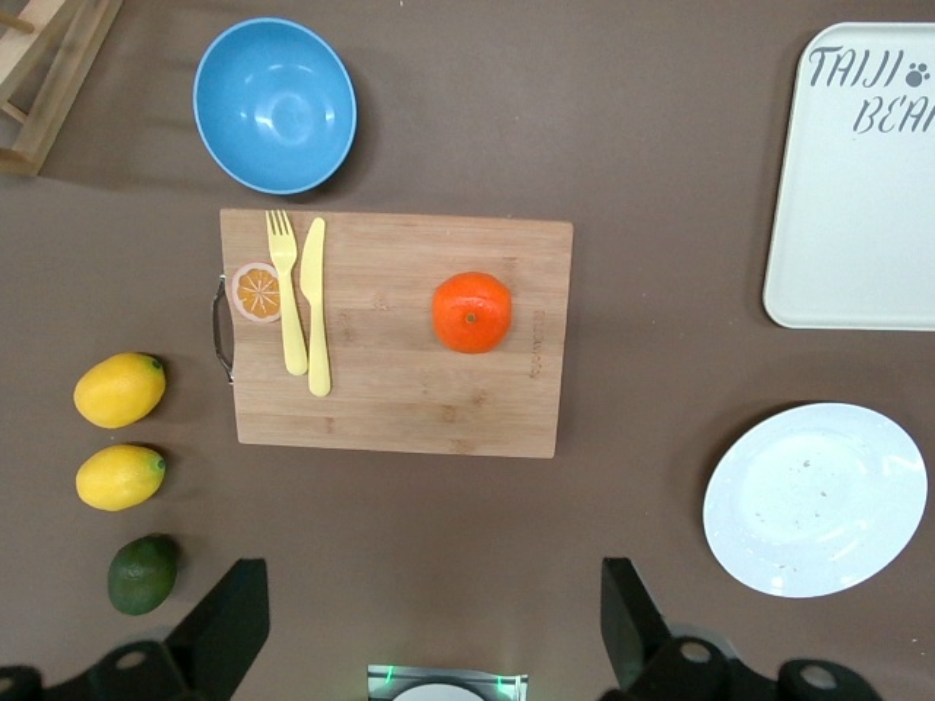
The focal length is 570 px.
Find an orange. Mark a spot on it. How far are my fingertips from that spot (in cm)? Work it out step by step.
Where the fingertips would meet: at (436, 570), depth ≈ 16.4 cm
Orange: at (472, 305), depth ≈ 48.3 cm
Ahead = object depth - fingertip depth = 48.3 - 16.4 = 31.9 cm
Right of the fingertips ≈ 1.1 cm
Down from the fingertips ≈ -10.6 cm
Distance = √(ahead² + right² + down²) = √(31.9² + 1.1² + (-10.6)²) = 33.6 cm
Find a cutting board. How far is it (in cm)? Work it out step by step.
Position in the image: (411, 395)
Edge pixels: (233, 323), (563, 341)
Apparent size = √((563 - 233)² + (341 - 323)²) = 330 px
Real size ≈ 32.1 cm
Depth = focal length · real size / apparent size = 570 · 32.1 / 330 = 55.4 cm
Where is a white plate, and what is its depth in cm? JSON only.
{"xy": [815, 497], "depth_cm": 59.9}
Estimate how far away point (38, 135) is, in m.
0.50
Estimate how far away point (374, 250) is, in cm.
52.8
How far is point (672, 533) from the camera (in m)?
0.62
